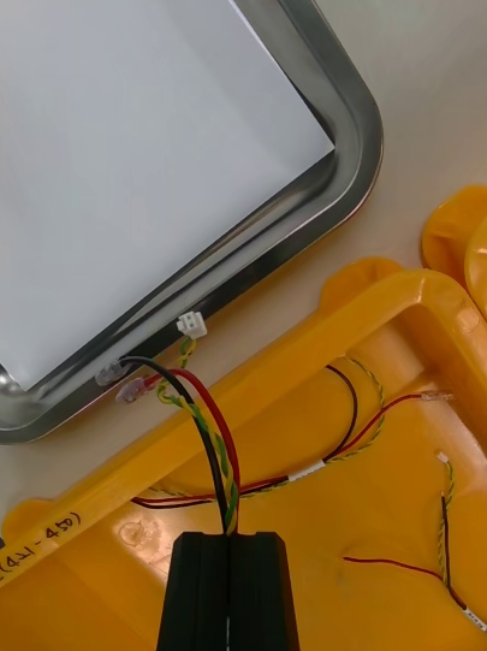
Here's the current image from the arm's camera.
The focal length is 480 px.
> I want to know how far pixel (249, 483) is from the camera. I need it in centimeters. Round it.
about 29 cm
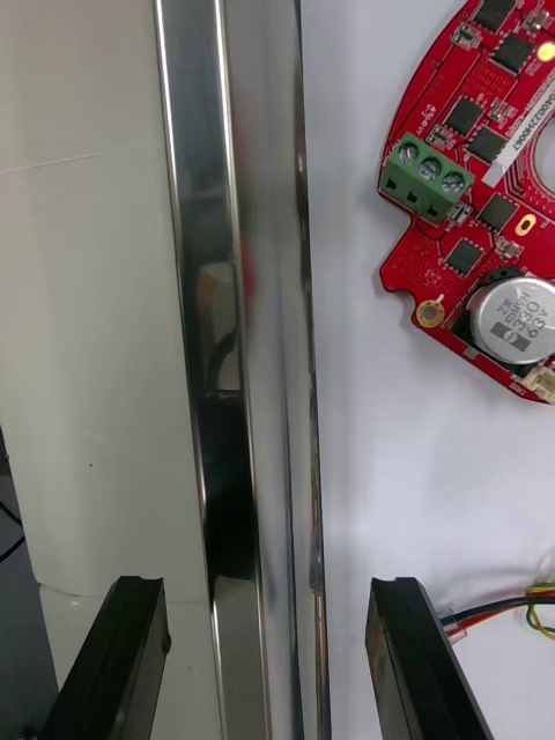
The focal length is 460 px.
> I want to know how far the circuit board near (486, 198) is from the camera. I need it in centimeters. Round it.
about 9 cm
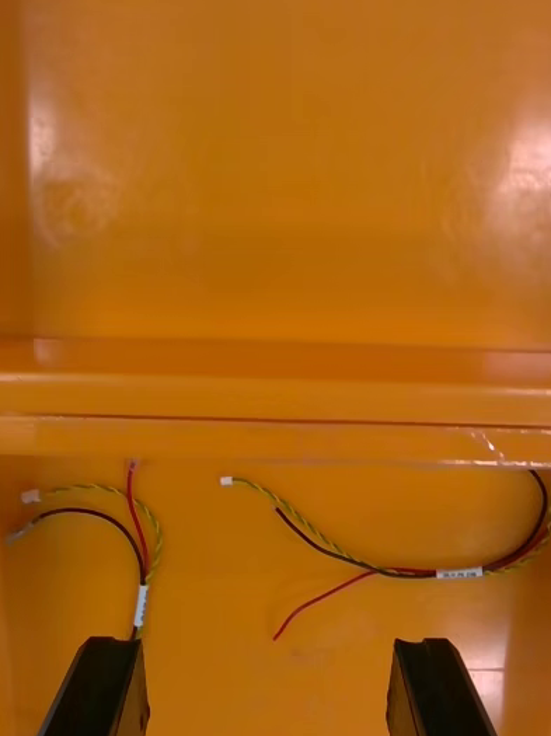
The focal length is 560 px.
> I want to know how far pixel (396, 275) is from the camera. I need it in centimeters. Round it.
about 26 cm
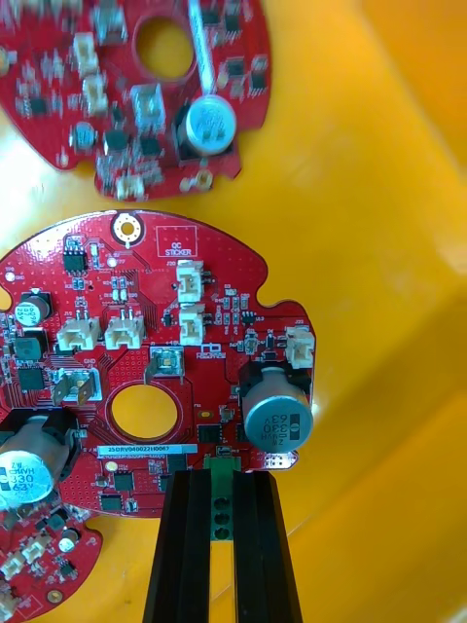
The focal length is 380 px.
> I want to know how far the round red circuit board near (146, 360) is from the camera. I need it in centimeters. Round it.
about 11 cm
